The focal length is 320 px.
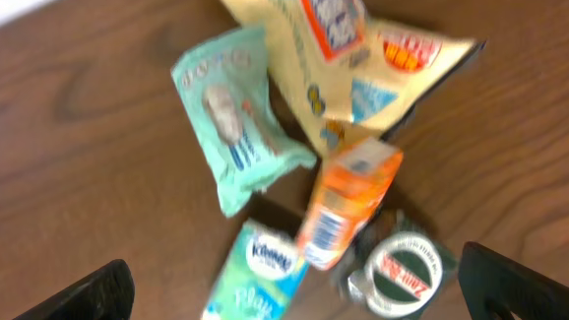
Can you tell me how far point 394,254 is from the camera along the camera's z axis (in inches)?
8.40

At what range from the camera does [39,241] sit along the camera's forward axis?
254mm

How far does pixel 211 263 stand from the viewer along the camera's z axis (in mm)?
245

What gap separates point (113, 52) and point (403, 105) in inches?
9.13

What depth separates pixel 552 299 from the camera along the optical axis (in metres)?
0.06

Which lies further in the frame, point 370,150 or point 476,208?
point 476,208

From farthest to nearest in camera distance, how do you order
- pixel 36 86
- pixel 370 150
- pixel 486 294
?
1. pixel 36 86
2. pixel 370 150
3. pixel 486 294

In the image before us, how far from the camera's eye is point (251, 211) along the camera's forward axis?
247mm

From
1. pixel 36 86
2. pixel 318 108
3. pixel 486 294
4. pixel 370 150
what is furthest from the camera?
pixel 36 86

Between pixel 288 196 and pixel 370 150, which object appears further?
pixel 288 196

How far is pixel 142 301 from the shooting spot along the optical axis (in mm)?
245

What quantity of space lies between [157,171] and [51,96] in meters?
0.11

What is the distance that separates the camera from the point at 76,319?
70 mm

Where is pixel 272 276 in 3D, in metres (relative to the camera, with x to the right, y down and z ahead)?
(-0.008, 0.078, 0.213)

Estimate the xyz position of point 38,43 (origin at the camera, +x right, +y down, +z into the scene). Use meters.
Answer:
(-0.207, -0.098, 0.269)

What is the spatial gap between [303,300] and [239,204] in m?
0.09

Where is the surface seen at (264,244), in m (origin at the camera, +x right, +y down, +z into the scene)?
(-0.014, 0.057, 0.216)

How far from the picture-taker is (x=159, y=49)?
10.34 inches

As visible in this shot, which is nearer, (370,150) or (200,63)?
(370,150)

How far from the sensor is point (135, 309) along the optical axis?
0.804 ft

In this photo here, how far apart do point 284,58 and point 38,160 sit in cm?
21.6

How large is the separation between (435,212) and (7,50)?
373mm

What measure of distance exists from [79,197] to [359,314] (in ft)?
0.78
